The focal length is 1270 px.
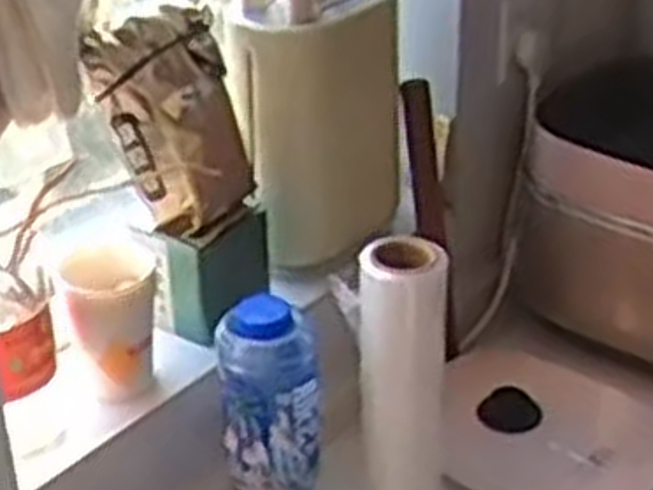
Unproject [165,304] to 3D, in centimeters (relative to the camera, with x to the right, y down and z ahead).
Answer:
(-12.8, 4.8, 100.9)

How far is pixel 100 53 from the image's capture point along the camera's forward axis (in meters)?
0.919

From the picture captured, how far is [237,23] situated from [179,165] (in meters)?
0.149

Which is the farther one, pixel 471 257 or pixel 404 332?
pixel 471 257

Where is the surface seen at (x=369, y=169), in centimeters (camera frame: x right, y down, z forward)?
(3.8, -6.6, 113.0)

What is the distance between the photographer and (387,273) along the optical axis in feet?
2.852

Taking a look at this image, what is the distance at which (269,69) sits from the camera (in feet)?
3.399

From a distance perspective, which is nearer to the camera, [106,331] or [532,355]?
[106,331]

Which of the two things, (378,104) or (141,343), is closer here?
(141,343)

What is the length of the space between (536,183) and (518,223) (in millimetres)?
80

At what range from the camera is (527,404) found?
1.093 m

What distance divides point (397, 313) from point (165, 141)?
0.214 metres

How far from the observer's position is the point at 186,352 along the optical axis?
0.983m

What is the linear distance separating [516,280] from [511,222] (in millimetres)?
96

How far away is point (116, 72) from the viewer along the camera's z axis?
926 millimetres

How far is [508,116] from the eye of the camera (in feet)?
3.946

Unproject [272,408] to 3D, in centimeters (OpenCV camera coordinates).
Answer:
(-3.8, 11.6, 90.4)

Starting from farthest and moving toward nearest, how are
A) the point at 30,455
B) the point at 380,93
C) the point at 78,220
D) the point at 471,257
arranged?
1. the point at 471,257
2. the point at 380,93
3. the point at 78,220
4. the point at 30,455

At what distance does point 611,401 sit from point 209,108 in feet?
1.440

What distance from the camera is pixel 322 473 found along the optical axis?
994 millimetres

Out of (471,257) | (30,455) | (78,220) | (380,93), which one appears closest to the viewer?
(30,455)

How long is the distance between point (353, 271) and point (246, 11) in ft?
0.796

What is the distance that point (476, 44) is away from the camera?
1.125 metres
